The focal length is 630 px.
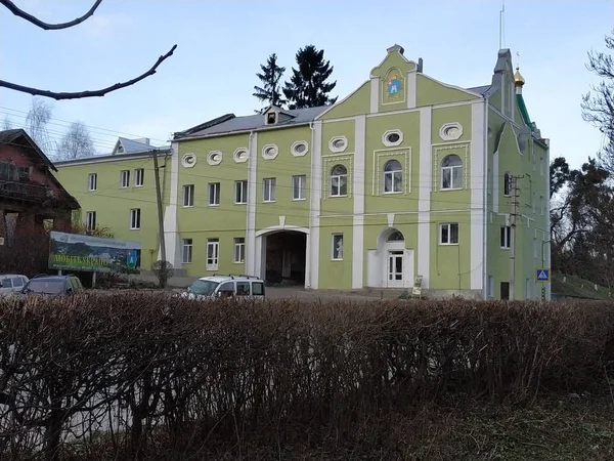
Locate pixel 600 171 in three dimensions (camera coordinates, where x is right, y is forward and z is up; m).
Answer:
(7.33, 15.87, 1.47)

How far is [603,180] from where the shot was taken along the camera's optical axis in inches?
635

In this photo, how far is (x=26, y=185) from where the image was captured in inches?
1497

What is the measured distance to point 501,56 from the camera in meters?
38.8

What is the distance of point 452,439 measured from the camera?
21.1ft

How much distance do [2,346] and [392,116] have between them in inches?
1356

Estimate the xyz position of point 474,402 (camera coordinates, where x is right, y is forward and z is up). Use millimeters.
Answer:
(2033, 7715, -2083)

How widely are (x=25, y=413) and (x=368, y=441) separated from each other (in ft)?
10.4

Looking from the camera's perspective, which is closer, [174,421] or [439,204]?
[174,421]

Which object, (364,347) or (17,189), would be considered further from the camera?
(17,189)

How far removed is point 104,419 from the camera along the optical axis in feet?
15.3

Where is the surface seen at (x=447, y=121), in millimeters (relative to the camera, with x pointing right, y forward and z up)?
(7805, 35219, 6045)

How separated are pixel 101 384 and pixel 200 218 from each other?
39.3 m

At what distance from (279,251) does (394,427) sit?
123 feet

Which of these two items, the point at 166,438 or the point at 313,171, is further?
the point at 313,171

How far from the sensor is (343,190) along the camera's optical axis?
126ft

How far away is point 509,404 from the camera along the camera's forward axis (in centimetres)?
796

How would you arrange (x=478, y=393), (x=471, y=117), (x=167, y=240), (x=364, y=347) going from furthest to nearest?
(x=167, y=240) → (x=471, y=117) → (x=478, y=393) → (x=364, y=347)

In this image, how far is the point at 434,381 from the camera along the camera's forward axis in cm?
732

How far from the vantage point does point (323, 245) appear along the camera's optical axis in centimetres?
3819

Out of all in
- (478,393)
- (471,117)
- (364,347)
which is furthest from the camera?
(471,117)

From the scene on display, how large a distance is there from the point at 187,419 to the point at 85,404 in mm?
1002

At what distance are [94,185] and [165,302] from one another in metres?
46.0
